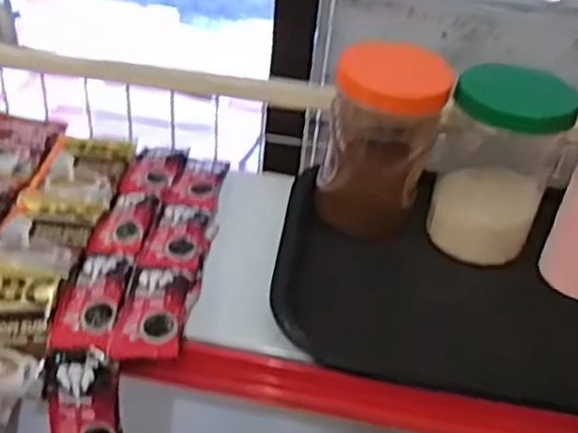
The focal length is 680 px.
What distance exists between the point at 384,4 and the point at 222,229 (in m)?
0.285

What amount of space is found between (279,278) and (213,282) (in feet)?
0.203

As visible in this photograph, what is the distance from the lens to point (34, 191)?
639 mm

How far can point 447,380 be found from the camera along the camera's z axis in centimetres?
66.9

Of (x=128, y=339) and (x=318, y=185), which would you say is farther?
(x=318, y=185)

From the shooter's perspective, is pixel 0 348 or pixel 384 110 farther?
pixel 384 110

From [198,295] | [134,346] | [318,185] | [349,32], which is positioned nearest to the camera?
[134,346]

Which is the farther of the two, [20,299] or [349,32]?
[349,32]

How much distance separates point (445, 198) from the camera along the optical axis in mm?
647

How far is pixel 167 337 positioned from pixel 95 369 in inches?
2.53

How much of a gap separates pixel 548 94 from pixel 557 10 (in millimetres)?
159

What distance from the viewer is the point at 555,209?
2.026 ft

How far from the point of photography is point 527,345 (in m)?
0.628

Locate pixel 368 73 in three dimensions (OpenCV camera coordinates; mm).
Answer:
(66, -119, 569)

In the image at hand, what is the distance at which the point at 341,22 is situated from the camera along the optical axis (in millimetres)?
712

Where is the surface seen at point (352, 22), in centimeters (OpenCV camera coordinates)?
(6.5, -20.3, 71.1)

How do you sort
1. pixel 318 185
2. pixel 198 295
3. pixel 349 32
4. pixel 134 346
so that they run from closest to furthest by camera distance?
pixel 134 346, pixel 198 295, pixel 318 185, pixel 349 32

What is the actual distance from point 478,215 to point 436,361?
152 mm

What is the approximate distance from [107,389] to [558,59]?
0.537 m

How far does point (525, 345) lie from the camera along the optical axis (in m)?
0.629

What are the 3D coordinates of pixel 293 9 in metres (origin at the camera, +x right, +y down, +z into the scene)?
(0.004, -0.210, 0.687)

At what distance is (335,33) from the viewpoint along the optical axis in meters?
0.720

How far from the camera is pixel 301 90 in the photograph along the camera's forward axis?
708 mm
